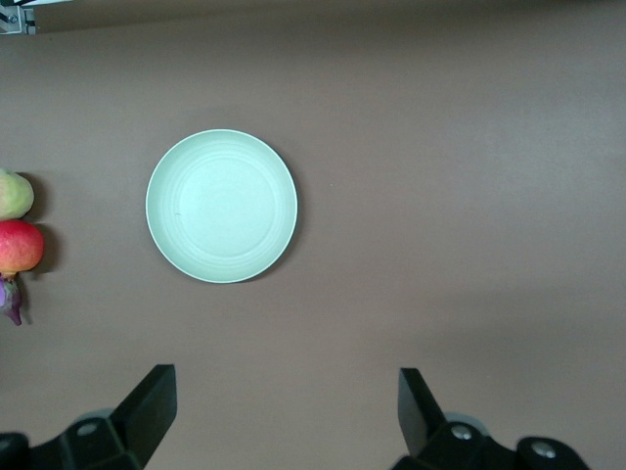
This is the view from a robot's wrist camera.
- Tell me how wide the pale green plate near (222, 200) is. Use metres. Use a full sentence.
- The pale green plate near (222, 200) measures 0.226 metres across.
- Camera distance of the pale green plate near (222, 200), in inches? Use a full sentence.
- The estimated depth of the pale green plate near (222, 200) from the camera is 22.7 inches.
